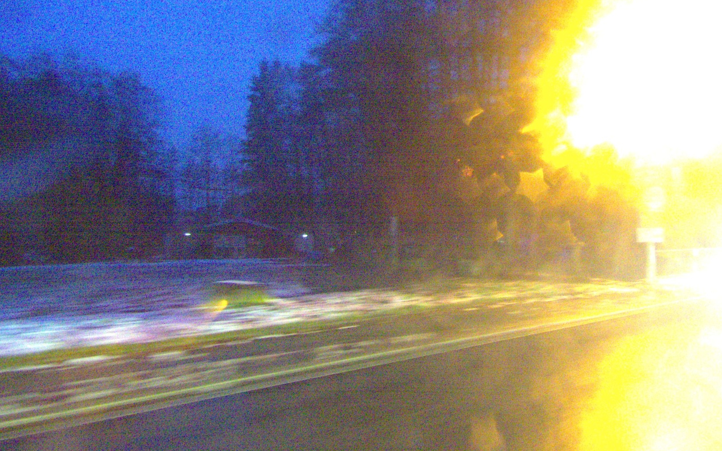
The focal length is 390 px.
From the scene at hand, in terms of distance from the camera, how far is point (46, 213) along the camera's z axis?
103ft

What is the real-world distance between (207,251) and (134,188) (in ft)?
47.6

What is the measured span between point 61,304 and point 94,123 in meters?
32.1

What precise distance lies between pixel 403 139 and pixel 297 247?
29.5 m

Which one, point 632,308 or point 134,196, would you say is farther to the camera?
point 134,196

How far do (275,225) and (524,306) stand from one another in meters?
34.4

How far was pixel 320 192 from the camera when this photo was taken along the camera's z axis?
3082cm

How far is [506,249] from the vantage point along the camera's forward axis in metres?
15.2

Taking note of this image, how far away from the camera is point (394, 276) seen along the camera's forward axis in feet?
44.7

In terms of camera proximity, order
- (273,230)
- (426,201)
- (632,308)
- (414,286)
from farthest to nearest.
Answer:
(273,230) > (426,201) > (414,286) > (632,308)

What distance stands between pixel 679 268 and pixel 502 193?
662 cm

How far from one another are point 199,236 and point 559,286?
3289 centimetres

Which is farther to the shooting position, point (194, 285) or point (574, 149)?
point (574, 149)

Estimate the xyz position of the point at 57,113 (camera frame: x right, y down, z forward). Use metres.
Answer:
(-27.72, -9.83, 36.24)

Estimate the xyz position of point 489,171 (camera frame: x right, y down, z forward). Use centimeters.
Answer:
(950, -384, 2901)

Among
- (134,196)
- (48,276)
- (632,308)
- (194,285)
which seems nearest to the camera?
(632,308)

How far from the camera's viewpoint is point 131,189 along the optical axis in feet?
155

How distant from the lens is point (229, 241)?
36836 millimetres

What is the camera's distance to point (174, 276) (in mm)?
14420

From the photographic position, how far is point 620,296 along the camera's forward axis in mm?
8761

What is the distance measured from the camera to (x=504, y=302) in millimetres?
7993

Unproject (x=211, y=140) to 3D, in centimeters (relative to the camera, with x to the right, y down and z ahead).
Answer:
(-1789, -982, 4728)

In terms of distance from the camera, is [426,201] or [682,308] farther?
[426,201]
